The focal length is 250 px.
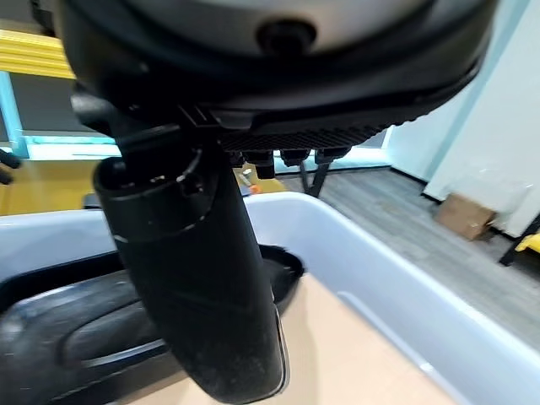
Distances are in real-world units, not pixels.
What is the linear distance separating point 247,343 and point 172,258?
3.4 centimetres

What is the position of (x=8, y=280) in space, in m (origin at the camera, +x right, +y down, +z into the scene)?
(-0.236, 0.062, 0.227)

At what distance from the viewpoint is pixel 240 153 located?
86 mm

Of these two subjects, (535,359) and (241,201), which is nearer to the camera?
(241,201)

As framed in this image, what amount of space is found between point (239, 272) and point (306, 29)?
0.055 metres

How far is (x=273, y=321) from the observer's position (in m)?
0.080

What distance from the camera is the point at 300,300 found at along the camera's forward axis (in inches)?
12.80

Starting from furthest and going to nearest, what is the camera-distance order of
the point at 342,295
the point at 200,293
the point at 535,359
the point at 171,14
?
1. the point at 342,295
2. the point at 535,359
3. the point at 200,293
4. the point at 171,14

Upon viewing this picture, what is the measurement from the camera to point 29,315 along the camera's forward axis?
0.231 metres

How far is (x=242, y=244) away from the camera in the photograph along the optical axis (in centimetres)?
6.8

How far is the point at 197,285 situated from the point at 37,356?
0.246m

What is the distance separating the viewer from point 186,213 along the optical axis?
58 millimetres

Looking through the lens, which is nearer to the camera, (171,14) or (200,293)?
(171,14)

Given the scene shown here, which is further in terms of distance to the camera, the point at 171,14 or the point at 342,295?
the point at 342,295

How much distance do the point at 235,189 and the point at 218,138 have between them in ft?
0.046

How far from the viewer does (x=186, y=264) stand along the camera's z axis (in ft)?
0.201

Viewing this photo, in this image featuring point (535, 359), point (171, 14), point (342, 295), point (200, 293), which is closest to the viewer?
point (171, 14)

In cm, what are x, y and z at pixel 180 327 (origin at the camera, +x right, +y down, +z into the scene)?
(-2.4, 3.1, 6.7)

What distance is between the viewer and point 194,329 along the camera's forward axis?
68mm

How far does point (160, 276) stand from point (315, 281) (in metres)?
0.320

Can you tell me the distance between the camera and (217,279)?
6.5 cm

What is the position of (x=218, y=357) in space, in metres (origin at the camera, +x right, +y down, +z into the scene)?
(-0.015, 0.042, 0.073)

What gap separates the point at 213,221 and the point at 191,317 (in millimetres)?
26
